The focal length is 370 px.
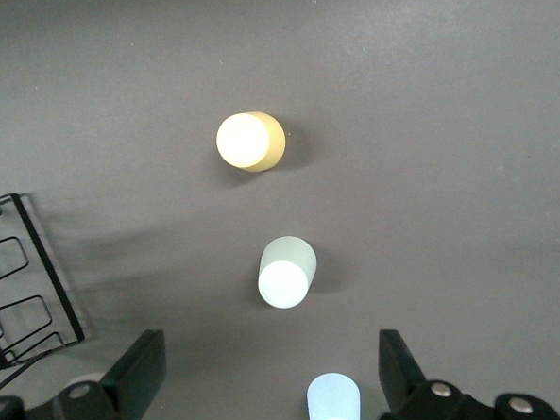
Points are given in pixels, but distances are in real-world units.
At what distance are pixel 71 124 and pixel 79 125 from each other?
0.01m

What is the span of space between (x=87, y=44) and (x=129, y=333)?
396 mm

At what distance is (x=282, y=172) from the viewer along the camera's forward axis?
477mm

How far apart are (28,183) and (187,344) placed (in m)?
0.31

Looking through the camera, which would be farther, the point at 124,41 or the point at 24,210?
the point at 24,210

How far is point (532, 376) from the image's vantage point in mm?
497

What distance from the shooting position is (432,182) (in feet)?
1.52

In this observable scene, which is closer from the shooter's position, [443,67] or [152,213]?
[443,67]

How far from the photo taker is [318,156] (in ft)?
1.54

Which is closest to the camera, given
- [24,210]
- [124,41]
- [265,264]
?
[265,264]

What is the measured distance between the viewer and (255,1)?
1.458 feet

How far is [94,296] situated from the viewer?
52.6 cm

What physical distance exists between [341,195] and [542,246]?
273 mm

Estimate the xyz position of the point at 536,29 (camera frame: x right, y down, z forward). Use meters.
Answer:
(0.304, -0.214, 0.425)

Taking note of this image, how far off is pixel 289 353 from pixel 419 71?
414 millimetres

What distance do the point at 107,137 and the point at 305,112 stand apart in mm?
263

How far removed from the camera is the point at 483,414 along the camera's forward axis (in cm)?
9.9

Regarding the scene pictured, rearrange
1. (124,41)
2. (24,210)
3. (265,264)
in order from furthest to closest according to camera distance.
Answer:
(24,210)
(124,41)
(265,264)

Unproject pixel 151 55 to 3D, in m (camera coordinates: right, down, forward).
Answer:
(-0.162, -0.195, 0.464)

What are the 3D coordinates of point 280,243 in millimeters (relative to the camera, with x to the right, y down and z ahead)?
(2, 43, 474)

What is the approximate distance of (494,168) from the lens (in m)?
0.46

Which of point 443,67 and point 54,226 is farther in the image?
point 54,226

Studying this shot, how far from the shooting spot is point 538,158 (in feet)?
1.47
